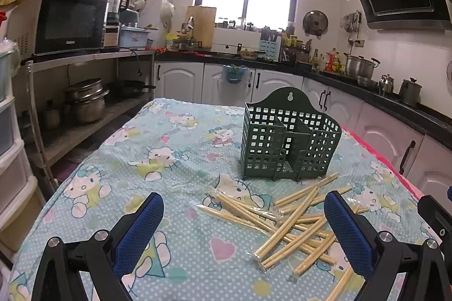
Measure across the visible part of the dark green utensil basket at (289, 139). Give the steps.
Physical span: about 17.4 cm
Edge pixels: (290, 178), (292, 87)
Apparent span = sqrt((292 - 290)^2 + (178 - 87)^2) = 91 px
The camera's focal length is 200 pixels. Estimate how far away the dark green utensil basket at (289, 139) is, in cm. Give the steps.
Depth = focal length * physical span / apparent span = 200 * 17.4 / 91 = 38.2 cm
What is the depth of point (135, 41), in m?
1.095
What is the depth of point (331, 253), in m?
0.209
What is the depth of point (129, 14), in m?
1.058
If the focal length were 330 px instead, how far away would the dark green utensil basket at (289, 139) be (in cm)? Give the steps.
Depth = focal length * physical span / apparent span = 330 * 17.4 / 91 = 63.1 cm
